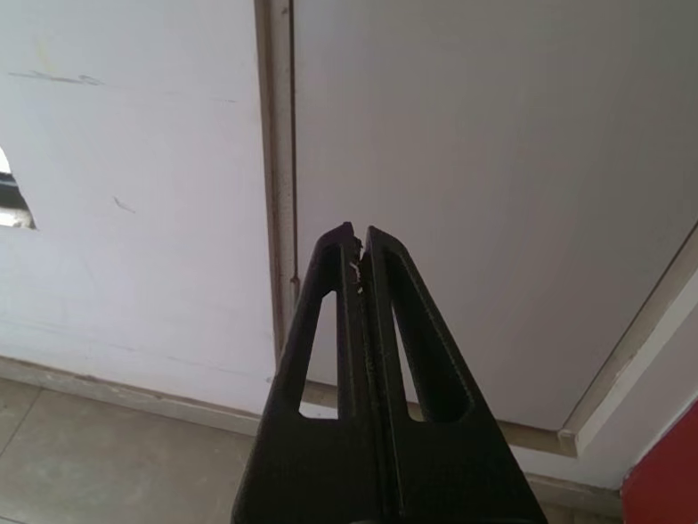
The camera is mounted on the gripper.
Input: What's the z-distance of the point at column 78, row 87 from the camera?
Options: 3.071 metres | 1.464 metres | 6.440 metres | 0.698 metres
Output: 0.698 metres
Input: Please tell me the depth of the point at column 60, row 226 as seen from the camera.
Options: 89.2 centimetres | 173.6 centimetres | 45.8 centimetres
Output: 89.2 centimetres
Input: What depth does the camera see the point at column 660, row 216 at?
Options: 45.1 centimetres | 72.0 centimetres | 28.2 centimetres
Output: 72.0 centimetres
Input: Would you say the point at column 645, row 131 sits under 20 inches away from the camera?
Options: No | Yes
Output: No
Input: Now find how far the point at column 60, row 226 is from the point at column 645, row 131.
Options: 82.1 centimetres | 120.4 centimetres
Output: 82.1 centimetres
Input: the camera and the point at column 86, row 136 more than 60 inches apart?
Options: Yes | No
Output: No
